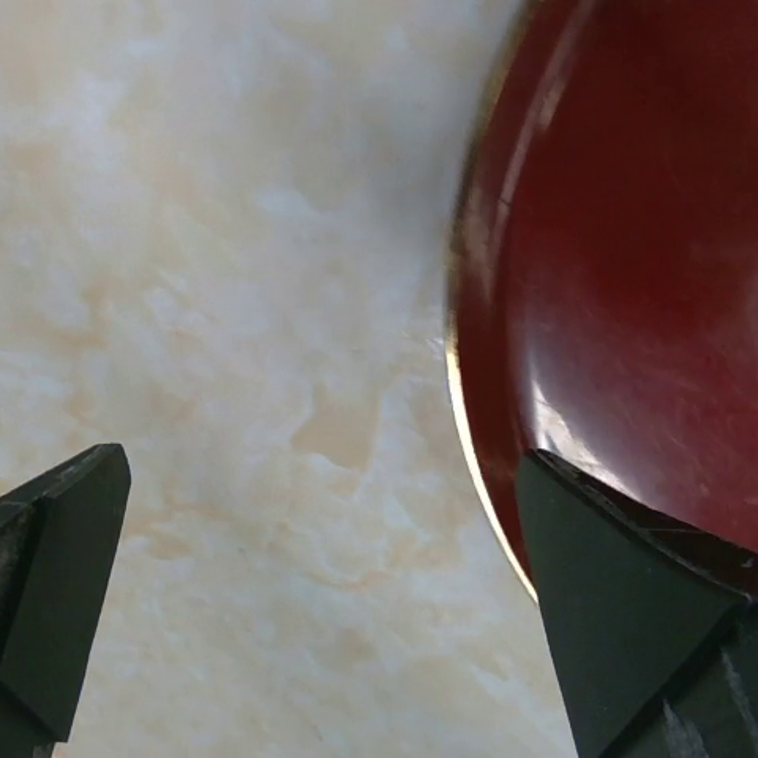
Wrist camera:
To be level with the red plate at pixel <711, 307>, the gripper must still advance 43 millimeters.
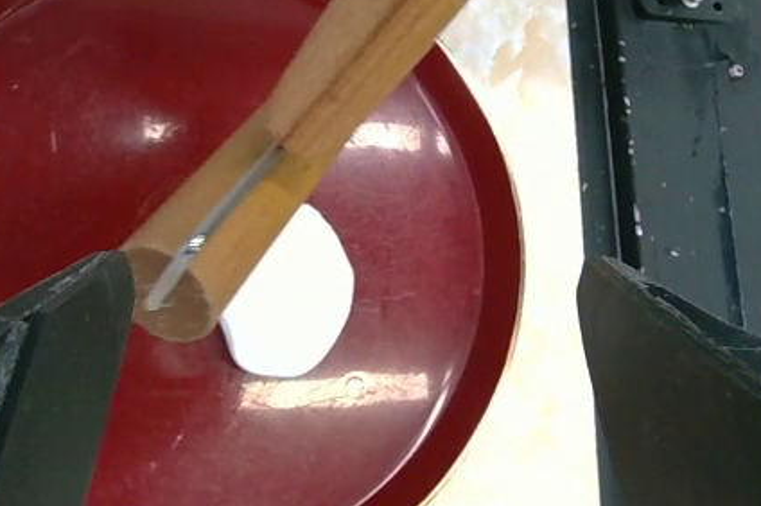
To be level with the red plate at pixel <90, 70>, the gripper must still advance 192 millimeters.
